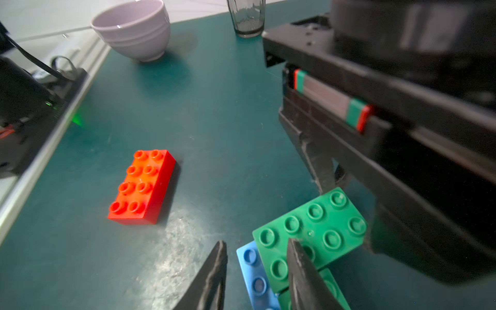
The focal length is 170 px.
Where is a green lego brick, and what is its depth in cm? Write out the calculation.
Location: (328, 225)
Opposite edges: (263, 263), (356, 210)
Apparent size = √((356 - 263)² + (263 - 210)²) = 107 px
Actual size ≈ 6.7 cm
Depth = focal length · actual size / apparent size = 170 · 6.7 / 107 = 10.6 cm
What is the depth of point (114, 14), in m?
0.313
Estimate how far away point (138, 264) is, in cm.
13.9
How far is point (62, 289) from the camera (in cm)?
13.5
